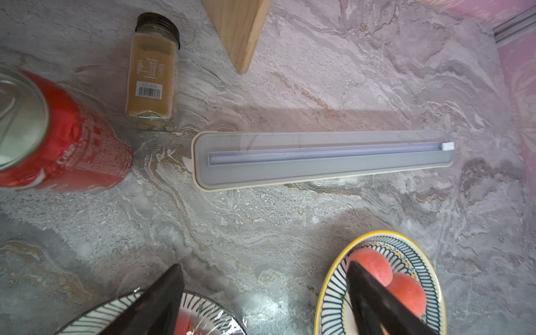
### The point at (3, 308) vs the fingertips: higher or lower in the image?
In the image, the point at (3, 308) appears lower than the fingertips.

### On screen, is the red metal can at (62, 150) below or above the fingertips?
In the image, the red metal can at (62, 150) is above the fingertips.

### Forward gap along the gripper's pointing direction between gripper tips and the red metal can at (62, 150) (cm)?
3.5 cm along the approach axis.

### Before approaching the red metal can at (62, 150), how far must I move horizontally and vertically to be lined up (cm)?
Jog 11.5 cm left and 4.7 cm up.

